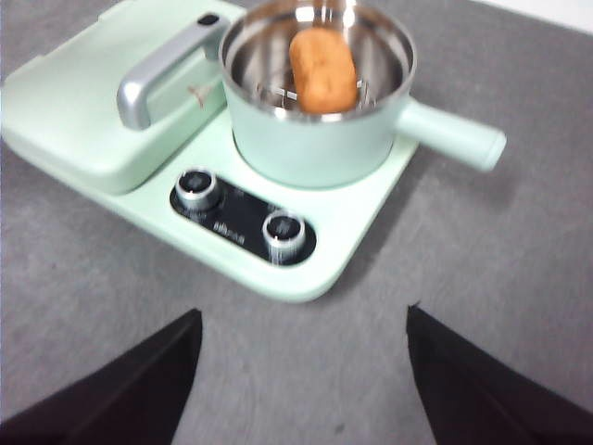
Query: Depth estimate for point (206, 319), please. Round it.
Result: 35 cm
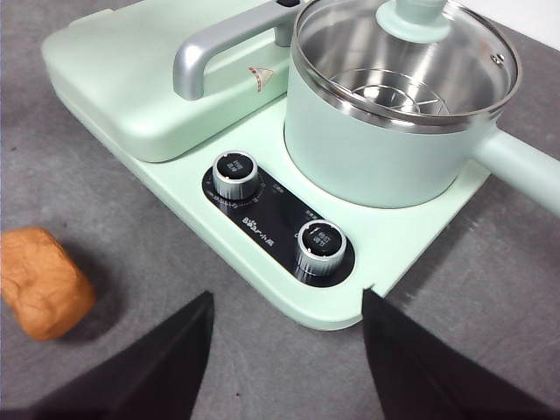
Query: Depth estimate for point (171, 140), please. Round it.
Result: 30 cm
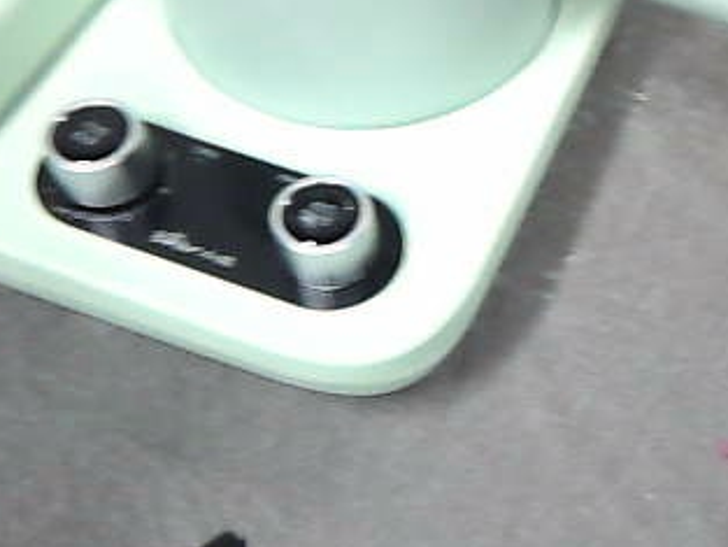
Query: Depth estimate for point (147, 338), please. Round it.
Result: 41 cm
